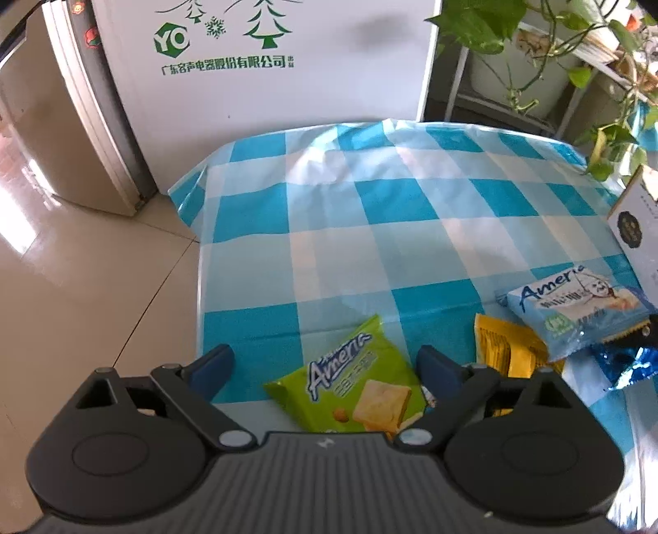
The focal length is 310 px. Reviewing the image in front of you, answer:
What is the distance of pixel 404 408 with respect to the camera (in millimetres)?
128

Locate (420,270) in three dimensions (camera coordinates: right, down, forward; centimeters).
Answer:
(6.0, -0.4, 18.9)

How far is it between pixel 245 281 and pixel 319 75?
10.55 inches

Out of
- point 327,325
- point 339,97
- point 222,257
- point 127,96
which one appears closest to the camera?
point 327,325

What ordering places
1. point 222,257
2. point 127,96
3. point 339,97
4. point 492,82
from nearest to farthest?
point 222,257 < point 339,97 < point 127,96 < point 492,82

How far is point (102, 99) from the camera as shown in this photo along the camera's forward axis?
0.393m

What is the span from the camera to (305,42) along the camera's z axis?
26.9 centimetres

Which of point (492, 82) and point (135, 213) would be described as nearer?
point (492, 82)

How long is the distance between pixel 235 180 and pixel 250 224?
0.064m

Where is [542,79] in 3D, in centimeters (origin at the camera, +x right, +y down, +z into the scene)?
(41.2, -37.4, 38.1)

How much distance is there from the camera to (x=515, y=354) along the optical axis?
0.140 metres

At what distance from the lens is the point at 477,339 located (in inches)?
6.10

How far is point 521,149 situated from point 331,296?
0.331 m

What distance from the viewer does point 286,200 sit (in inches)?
9.00

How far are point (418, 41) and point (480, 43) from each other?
76mm

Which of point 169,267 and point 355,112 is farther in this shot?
point 169,267

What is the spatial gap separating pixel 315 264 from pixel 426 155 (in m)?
0.178

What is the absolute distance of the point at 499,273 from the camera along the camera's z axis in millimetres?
187

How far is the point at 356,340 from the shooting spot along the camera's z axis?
14.8cm

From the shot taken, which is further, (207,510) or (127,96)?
(127,96)

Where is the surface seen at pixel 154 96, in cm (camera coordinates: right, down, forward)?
(-28.3, -29.6, 38.2)

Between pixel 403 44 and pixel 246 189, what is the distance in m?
0.223

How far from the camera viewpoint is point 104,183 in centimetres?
51.2
